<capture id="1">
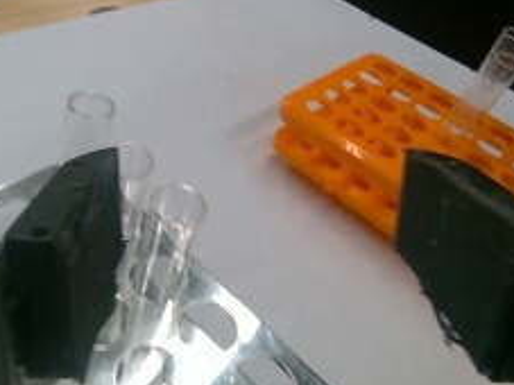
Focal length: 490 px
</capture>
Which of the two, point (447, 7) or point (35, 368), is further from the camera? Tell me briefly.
Of the two, point (447, 7) and point (35, 368), the farther is point (447, 7).

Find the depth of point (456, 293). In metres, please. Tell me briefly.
Point (456, 293) appears at a camera distance of 0.087 m.

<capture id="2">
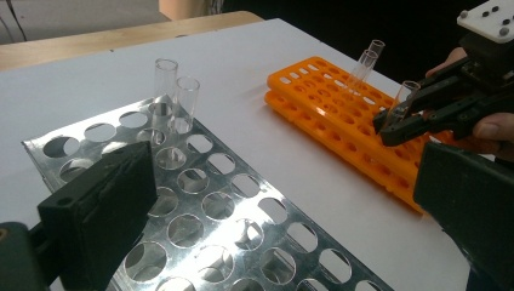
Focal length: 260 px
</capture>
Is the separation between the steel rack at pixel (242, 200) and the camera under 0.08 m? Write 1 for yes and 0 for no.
0

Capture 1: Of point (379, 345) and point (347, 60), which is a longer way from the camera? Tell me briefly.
Depth comparison of point (379, 345) and point (347, 60): the farther is point (347, 60).

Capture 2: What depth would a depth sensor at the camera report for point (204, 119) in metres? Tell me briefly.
Point (204, 119) has a depth from the camera of 0.315 m.

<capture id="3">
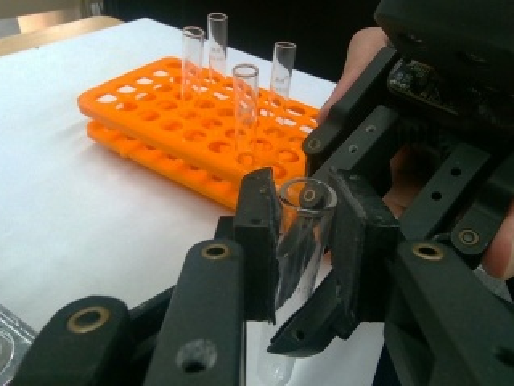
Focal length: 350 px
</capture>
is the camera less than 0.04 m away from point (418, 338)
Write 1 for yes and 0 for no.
0

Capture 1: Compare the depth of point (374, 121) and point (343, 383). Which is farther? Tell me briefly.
Of point (374, 121) and point (343, 383), the camera is farther from point (374, 121).

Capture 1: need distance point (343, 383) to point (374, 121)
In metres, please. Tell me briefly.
Point (343, 383) and point (374, 121) sit about 0.161 m from each other.

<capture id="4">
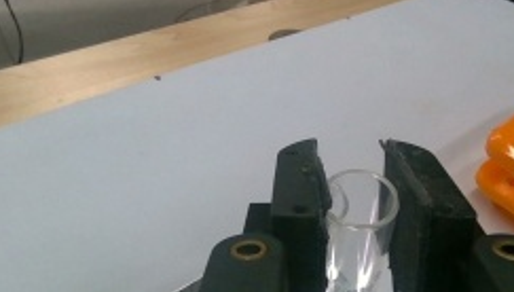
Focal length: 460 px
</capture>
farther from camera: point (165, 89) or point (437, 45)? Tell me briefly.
Seen from the camera, of point (165, 89) and point (437, 45) the further one is point (437, 45).

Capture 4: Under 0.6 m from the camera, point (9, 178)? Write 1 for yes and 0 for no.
1

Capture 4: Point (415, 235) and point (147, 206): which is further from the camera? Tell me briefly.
Between point (415, 235) and point (147, 206), the object deeper in the scene is point (147, 206).

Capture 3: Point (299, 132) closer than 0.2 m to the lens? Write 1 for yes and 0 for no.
0

